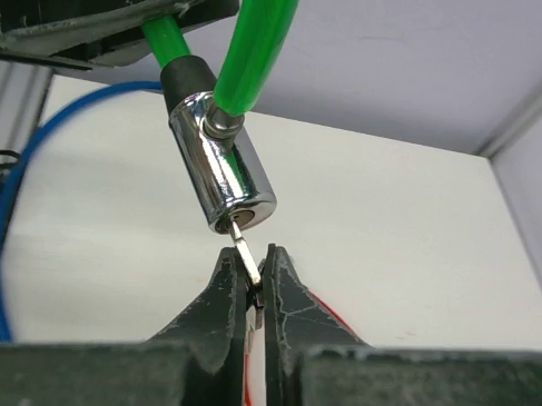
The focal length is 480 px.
I want to know how far the point at (287, 317) is from the camera. In centimeters, please.
Answer: 9.0 cm, roughly.
what's the real distance the small silver key located at (244, 251) to the point at (529, 340)
In centimeters, please.
Answer: About 62.9 cm.
Depth to the small silver key located at (244, 251), please. In centimeters, please.
Answer: Somewhere near 13.5 cm.
